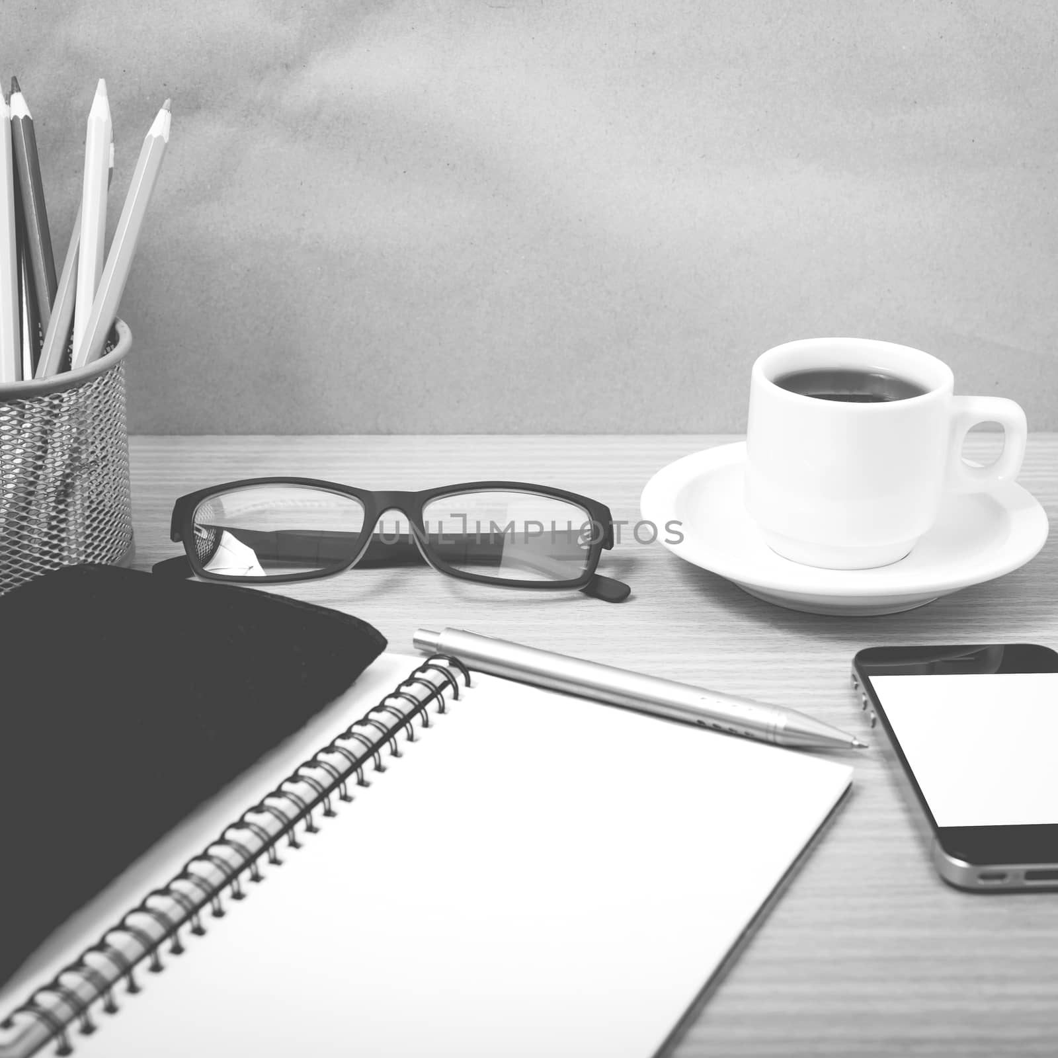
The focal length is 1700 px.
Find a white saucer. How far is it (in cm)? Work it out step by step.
Location: (814, 590)
Edges: (643, 514), (1027, 559)
Apparent span = sqrt((1027 - 643)^2 + (559 - 514)^2) = 387 px
True span ≈ 12.4 cm
Distance = focal length * true span / apparent span = 1700 * 12.4 / 387 = 54.5 cm
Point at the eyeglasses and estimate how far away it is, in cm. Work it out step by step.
Location: (433, 520)
Edges: (174, 528), (611, 541)
Apparent span = sqrt((611 - 174)^2 + (541 - 528)^2) = 437 px
True span ≈ 14.9 cm
Distance = focal length * true span / apparent span = 1700 * 14.9 / 437 = 58.0 cm
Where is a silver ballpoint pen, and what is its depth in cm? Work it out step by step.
Location: (637, 689)
Edges: (415, 635), (865, 746)
Apparent span = sqrt((865 - 415)^2 + (746 - 635)^2) = 463 px
True span ≈ 13.2 cm
Distance = focal length * true span / apparent span = 1700 * 13.2 / 463 = 48.5 cm
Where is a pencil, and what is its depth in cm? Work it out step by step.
Location: (92, 211)
Edges: (75, 357), (103, 79)
Apparent span = sqrt((103 - 75)^2 + (357 - 79)^2) = 279 px
True span ≈ 9.1 cm
Distance = focal length * true span / apparent span = 1700 * 9.1 / 279 = 55.4 cm
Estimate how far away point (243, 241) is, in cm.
65.6
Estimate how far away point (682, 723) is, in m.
0.48
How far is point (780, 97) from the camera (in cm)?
62.7
